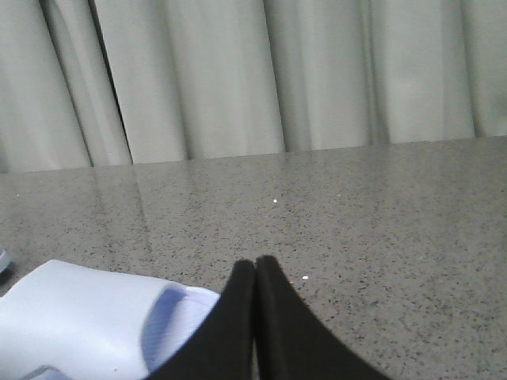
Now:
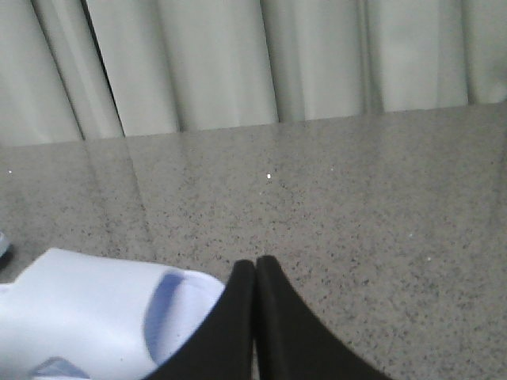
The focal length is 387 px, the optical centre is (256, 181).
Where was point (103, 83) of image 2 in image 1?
[115, 112]
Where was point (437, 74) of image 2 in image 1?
[443, 107]
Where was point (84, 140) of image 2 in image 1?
[92, 166]
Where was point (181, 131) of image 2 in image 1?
[189, 159]
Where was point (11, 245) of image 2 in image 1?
[12, 263]
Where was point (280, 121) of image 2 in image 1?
[287, 150]
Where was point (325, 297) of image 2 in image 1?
[332, 317]
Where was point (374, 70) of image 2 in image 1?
[380, 103]
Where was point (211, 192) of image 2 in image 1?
[216, 215]
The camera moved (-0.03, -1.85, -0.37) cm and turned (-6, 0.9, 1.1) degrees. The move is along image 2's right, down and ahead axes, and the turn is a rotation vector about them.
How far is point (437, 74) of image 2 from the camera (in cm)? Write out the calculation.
In image 1: (443, 107)
Lens distortion: small
With the camera's turn undone = (443, 107) rotated by (6, -0.9, -1.1) degrees = (439, 61)
Shift in y = 61 - 74 = -13 px
Pixels from centre = 61 - 181 = -120 px
Depth = (focal length * move down - pixels from centre * move ahead) / shift = (387 * (-1.85) - (-120) * (-0.37)) / (-13) = (-715.95 - 44.4) / (-13) = -760.35 / (-13) = 58.5 cm
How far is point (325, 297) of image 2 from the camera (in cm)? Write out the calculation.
In image 1: (332, 317)
Lens distortion: small
With the camera's turn undone = (332, 317) rotated by (6, -0.9, -1.1) degrees = (326, 271)
Shift in y = 271 - 297 = -26 px
Pixels from centre = 271 - 181 = 90 px
Depth = (focal length * move down - pixels from centre * move ahead) / shift = (387 * (-1.85) - 90 * (-0.37)) / (-26) = (-715.95 - (-33.3)) / (-26) = -682.65 / (-26) = 26.3 cm
